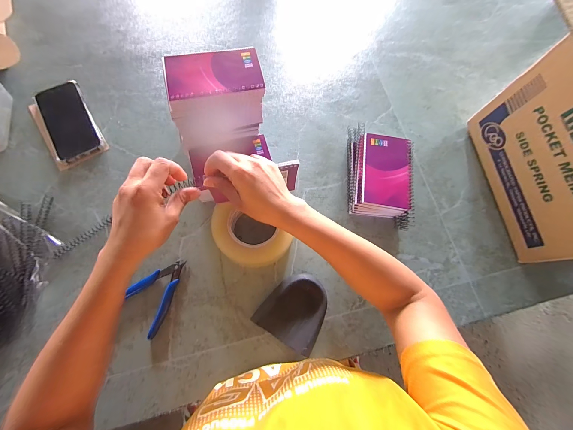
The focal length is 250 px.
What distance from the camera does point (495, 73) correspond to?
0.605m

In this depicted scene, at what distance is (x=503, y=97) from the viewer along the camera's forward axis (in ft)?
1.500

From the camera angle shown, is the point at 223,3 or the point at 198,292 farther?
the point at 223,3

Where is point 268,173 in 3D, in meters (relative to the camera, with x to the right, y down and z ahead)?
(-0.022, -0.050, 0.305)

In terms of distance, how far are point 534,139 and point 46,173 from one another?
83.8cm

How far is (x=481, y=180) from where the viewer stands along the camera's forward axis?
50.5 cm

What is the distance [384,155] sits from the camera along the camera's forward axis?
0.429 meters

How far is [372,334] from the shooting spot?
1.336 feet

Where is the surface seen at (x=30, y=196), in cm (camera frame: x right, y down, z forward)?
(-45.0, -3.3, 44.4)

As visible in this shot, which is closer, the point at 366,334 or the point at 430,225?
the point at 366,334

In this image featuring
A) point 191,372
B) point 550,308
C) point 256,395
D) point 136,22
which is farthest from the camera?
point 550,308

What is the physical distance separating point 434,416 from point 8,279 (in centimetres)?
59.3

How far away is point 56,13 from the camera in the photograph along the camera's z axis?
0.580 m

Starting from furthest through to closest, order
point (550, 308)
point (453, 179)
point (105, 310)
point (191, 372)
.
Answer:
point (550, 308) → point (453, 179) → point (191, 372) → point (105, 310)

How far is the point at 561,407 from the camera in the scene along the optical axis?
49.53 inches

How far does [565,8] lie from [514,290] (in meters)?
0.411

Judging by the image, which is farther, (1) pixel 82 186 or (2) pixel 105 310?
(1) pixel 82 186

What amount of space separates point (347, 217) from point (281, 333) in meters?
0.226

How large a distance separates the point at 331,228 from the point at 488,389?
20.6cm

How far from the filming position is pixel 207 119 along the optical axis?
1.231 ft

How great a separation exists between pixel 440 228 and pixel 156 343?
527mm

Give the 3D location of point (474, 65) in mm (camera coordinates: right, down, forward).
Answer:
(457, -363, 614)

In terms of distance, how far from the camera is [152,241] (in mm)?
276
